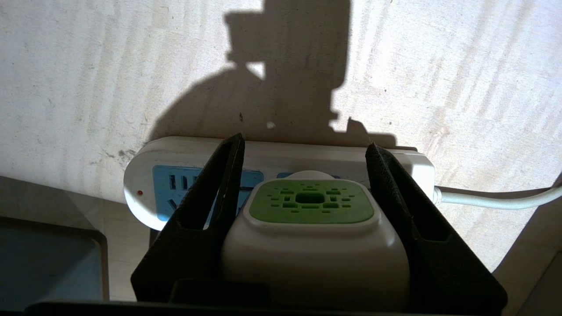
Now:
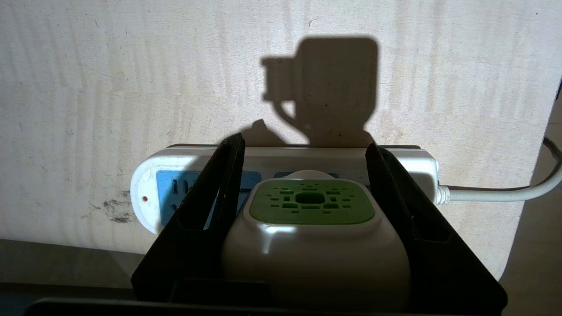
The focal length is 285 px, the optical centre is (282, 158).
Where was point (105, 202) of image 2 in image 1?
[121, 152]
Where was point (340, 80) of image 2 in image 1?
[406, 68]
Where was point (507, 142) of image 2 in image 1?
[538, 157]
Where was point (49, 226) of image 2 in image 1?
[48, 167]
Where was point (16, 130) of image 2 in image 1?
[20, 50]
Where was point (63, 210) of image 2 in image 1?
[68, 152]
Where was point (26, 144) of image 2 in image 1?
[31, 69]
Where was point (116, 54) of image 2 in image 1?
out of view
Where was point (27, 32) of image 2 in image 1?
out of view
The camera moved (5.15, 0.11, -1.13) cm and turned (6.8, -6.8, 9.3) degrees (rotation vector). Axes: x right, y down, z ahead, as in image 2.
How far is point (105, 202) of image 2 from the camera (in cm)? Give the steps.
Same point in image 1: (121, 152)
Lens distortion: small
Without the rotation = (121, 152) rotated by (-6.8, 6.8, -9.3) degrees = (165, 207)
Parallax in x = 165 - 105 = 60 px
Pixels from centre = 165 - 282 = -117 px
Depth = (focal length * move right - pixels from centre * move ahead) / parallax = (285 * 5.15 - (-117) * (-1.13)) / 60 = (1467.75 - 132.21) / 60 = 1335.54 / 60 = 22.3 cm
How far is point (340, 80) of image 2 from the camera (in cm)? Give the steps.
Same point in image 1: (406, 68)
Lens distortion: small
Without the rotation = (406, 68) rotated by (-6.8, 6.8, -9.3) degrees = (429, 78)
Parallax in x = 429 - 340 = 89 px
Pixels from centre = 429 - 282 = 147 px
Depth = (focal length * move right - pixels from centre * move ahead) / parallax = (285 * 5.15 - 147 * (-1.13)) / 89 = (1467.75 - (-166.11)) / 89 = 1633.86 / 89 = 18.4 cm
